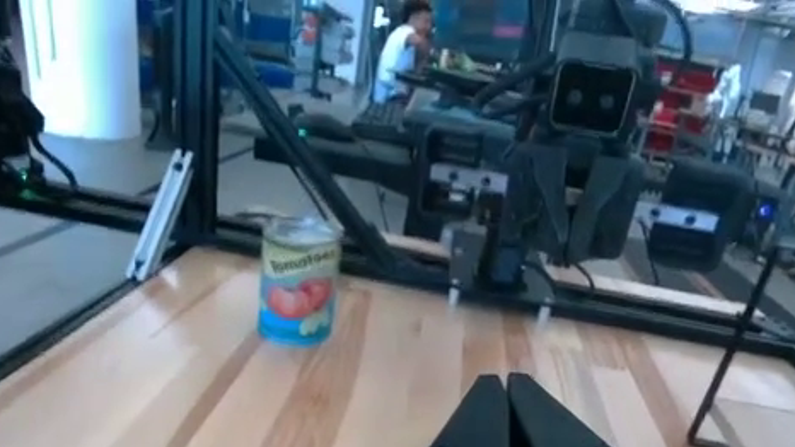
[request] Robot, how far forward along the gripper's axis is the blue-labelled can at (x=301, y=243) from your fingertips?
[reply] Around 352 mm to go.
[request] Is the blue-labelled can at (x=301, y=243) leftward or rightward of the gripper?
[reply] Should be left.
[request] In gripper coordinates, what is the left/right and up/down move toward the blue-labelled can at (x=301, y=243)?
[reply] It's 129 mm to the left and 57 mm down in the gripper's frame.
